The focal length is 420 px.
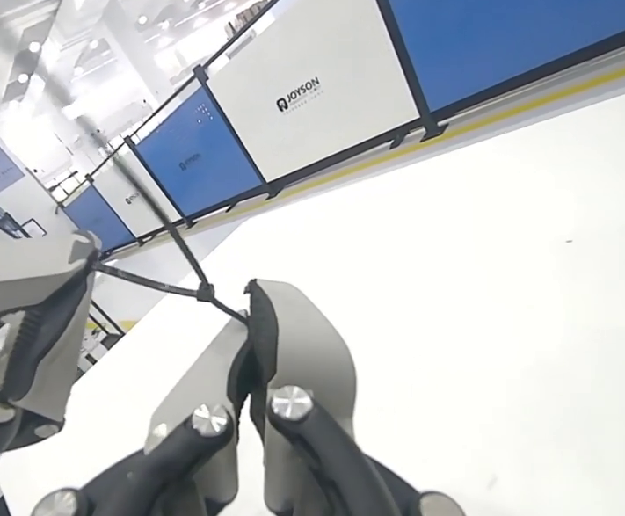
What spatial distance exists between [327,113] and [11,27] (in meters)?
6.710

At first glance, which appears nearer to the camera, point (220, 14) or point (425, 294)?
point (425, 294)

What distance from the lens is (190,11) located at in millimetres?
7413

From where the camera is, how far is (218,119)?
2.999 m

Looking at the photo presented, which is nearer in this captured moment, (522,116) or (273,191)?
(522,116)

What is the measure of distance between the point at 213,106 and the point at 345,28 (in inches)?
41.86

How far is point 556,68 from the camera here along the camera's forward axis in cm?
216.1

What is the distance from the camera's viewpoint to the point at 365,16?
2.280 meters

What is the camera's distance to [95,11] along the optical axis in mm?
6830

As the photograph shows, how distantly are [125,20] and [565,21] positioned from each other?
23.281 feet

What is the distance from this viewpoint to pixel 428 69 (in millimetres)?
2342

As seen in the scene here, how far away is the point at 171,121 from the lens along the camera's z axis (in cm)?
316.4

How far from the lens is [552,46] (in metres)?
2.118

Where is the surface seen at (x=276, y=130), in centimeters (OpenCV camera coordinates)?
(-25.8, -85.8, 287.6)

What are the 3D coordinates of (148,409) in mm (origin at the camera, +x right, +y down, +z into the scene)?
(-171, 158, 379)

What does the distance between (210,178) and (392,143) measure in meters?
1.537

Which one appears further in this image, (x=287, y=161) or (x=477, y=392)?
(x=287, y=161)
